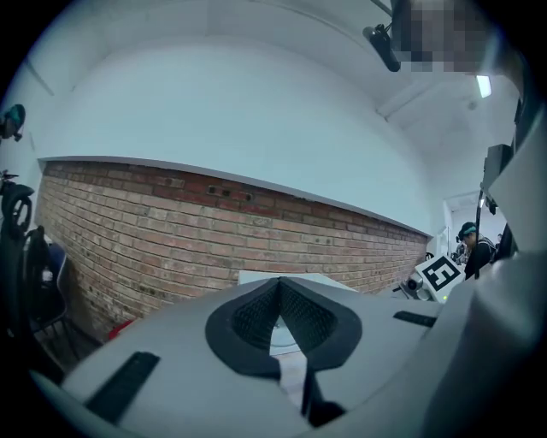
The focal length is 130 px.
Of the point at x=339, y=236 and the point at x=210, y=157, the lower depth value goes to the point at x=210, y=157.
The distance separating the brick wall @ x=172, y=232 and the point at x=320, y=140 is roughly 98 cm.
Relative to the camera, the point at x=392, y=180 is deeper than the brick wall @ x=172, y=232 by 42 cm.
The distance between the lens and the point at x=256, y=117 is 59 cm.
